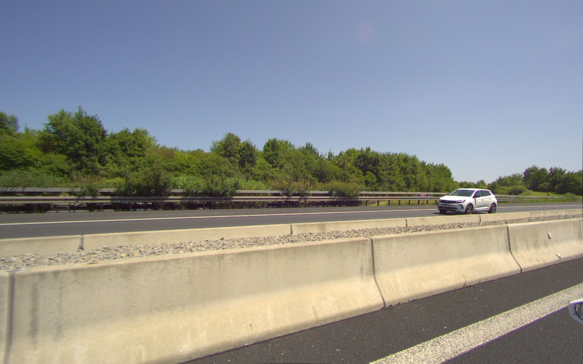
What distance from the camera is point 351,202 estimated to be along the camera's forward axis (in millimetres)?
24407

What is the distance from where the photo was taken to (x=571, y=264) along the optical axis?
5.90 m

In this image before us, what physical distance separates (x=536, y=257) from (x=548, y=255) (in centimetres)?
42

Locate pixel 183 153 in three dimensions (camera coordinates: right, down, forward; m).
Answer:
(-16.18, -4.31, 43.74)

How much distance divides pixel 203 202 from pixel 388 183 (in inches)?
2267

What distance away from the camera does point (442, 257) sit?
4.65 m

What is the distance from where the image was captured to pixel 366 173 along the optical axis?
66.6 m

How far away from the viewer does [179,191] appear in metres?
17.6

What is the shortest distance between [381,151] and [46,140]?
65045 millimetres

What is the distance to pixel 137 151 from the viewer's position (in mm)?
39837

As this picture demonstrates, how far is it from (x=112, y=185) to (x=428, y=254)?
55.4 feet

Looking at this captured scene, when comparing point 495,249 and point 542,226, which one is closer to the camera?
point 495,249

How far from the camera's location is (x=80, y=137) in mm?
35315

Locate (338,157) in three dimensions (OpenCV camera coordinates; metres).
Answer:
(9.88, -5.60, 65.55)

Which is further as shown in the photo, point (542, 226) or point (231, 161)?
point (231, 161)

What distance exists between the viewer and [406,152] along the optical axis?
79.3 metres

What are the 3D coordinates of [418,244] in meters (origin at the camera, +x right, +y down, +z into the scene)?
(1.82, 0.85, 4.37)

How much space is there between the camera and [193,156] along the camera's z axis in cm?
4390

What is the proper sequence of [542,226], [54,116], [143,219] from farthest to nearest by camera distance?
[54,116] → [143,219] → [542,226]

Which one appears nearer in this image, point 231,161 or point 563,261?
point 563,261

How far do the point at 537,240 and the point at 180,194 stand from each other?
1615 cm

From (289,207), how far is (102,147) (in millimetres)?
30191

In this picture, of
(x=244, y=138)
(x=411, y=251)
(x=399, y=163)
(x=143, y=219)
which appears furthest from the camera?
(x=399, y=163)
